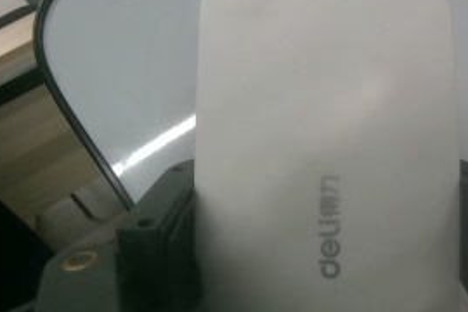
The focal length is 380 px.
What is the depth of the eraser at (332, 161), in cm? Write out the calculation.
True size ≈ 6.0 cm
Opposite edges: (194, 163), (458, 161)
Size in the image = √((458 - 194)² + (163 - 161)²) = 264 px
Depth = focal length · true size / size in the image = 380 · 6.0 / 264 = 8.6 cm
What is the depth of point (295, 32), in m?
0.087
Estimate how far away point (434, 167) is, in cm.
8.6
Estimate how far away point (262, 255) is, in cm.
8.4
